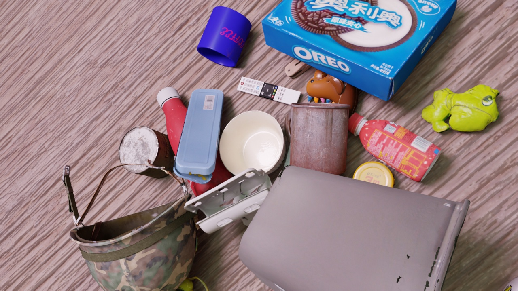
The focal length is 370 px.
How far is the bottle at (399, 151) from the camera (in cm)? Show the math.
Opposite edges: (348, 119), (432, 167)
True span: about 14.6 cm
Span in the image = sqrt((432 - 348)^2 + (167 - 119)^2) = 97 px
Distance from the camera = focal length * true span / span in the image = 370 * 14.6 / 97 = 55.7 cm
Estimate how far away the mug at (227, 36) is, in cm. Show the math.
Opposite edges: (236, 11), (215, 62)
True span: about 10.9 cm
Span in the image = sqrt((236 - 215)^2 + (62 - 11)^2) = 55 px
Distance from the camera = focal length * true span / span in the image = 370 * 10.9 / 55 = 73.3 cm
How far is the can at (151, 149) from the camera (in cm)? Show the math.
Opposite edges: (118, 154), (174, 154)
True span: about 10.7 cm
Span in the image = 174 - 118 = 56 px
Distance from the camera = focal length * true span / span in the image = 370 * 10.7 / 56 = 70.7 cm
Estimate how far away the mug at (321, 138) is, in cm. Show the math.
Opposite edges: (317, 103), (317, 170)
True span: about 10.7 cm
Span in the image = 170 - 103 = 67 px
Distance from the camera = focal length * true span / span in the image = 370 * 10.7 / 67 = 59.1 cm
